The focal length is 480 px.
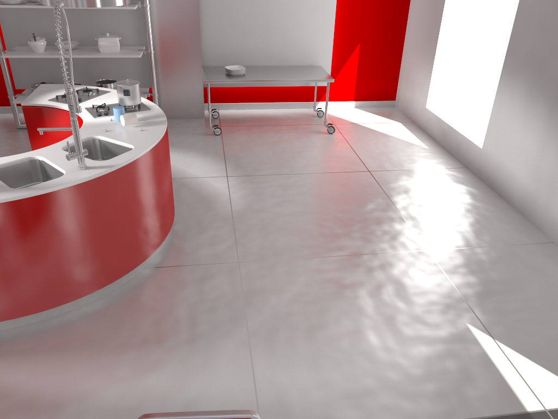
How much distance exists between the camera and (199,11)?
581cm

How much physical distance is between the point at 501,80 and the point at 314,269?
2694mm

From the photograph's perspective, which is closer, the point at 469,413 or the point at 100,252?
the point at 469,413

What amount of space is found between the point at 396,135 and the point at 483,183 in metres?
1.48

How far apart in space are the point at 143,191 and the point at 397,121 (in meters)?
4.33

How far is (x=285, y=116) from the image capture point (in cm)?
663

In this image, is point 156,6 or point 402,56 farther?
point 402,56

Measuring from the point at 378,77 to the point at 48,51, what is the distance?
4.30m

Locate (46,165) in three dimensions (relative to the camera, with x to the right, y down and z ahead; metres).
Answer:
(-1.45, -0.28, 3.02)

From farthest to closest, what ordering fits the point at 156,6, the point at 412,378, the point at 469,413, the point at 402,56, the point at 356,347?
1. the point at 402,56
2. the point at 156,6
3. the point at 356,347
4. the point at 412,378
5. the point at 469,413

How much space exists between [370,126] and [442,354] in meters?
4.04

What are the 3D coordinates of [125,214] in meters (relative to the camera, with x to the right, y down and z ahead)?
(-0.99, 0.03, 3.12)

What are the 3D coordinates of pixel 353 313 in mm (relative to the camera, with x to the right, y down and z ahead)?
(485, 680, 3151)

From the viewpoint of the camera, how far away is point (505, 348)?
2918 mm

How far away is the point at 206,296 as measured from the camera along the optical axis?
3.26m

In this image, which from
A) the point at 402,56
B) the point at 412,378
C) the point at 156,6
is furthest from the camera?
the point at 402,56

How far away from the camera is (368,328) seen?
3.03 meters

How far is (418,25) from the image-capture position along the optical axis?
6286mm

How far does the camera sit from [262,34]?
611 centimetres

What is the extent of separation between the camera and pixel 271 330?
9.83 feet

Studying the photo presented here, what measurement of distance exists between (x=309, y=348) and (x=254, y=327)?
370 mm

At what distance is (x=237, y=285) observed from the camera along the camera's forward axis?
11.1 feet

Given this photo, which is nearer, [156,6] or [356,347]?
[356,347]
